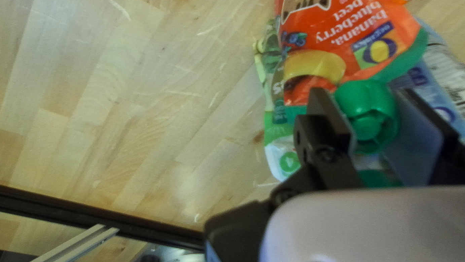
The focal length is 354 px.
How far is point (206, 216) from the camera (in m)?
0.47
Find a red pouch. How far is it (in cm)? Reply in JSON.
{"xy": [343, 32], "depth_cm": 19.4}
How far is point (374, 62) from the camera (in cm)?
18.1
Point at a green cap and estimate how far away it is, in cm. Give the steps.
Pixel: (370, 114)
Edges: (358, 80), (383, 146)
Apparent size = sqrt((383 - 358)^2 + (146 - 80)^2) = 71 px
Real size: about 3.0 cm
Distance from the camera = focal length * real size / apparent size = 354 * 3.0 / 71 = 15.0 cm
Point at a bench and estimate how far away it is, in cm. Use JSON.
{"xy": [73, 65], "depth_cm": 29.1}
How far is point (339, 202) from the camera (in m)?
0.09
